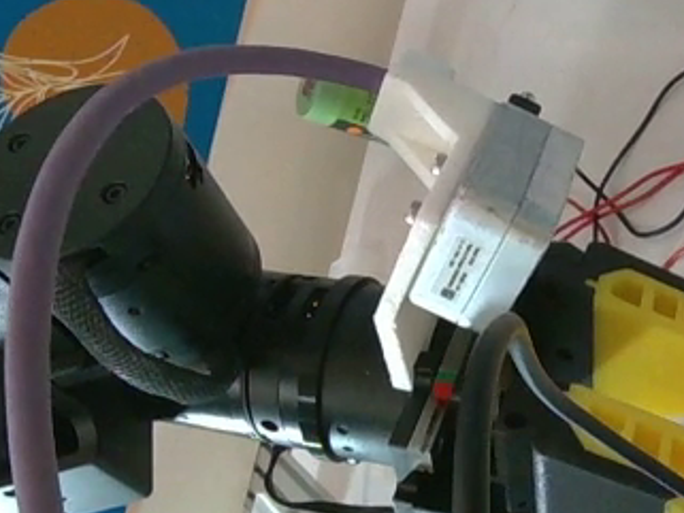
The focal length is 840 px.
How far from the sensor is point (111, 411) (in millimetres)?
271

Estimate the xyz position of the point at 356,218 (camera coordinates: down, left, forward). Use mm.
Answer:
(-37, -16, 819)

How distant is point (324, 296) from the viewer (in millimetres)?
260

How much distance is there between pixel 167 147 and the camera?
21.3 centimetres

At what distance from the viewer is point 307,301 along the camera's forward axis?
0.857ft

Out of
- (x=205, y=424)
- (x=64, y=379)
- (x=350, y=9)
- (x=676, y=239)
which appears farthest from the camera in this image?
(x=350, y=9)

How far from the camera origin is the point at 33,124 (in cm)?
23.4

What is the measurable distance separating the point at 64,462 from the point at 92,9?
0.608m

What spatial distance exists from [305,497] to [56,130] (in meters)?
0.632

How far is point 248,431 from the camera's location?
27.0 cm

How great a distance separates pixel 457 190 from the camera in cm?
18.3

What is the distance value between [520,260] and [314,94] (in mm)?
527

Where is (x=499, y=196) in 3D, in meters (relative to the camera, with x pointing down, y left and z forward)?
(-0.013, -0.035, 0.182)

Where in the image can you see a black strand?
(469, 486)

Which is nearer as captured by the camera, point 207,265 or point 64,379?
point 207,265

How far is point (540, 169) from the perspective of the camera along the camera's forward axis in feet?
0.613

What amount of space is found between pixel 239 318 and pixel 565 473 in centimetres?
10.5

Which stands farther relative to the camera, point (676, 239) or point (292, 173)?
point (292, 173)
